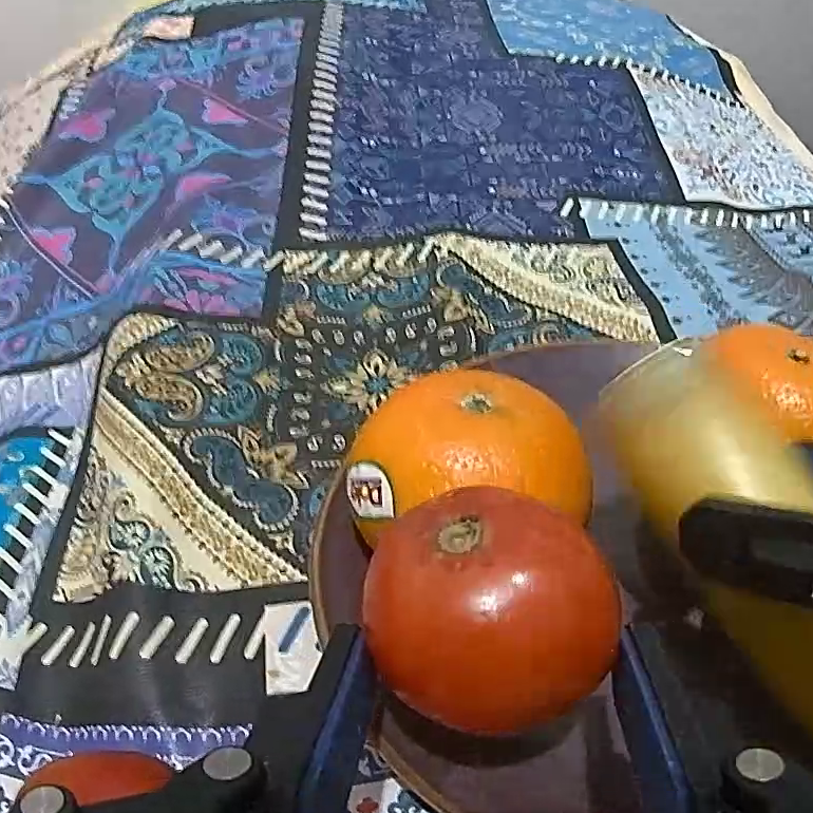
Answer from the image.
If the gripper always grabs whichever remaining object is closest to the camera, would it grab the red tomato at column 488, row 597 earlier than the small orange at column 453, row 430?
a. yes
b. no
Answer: a.
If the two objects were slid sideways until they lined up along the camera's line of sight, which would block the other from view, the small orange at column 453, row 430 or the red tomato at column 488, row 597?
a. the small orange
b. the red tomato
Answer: b.
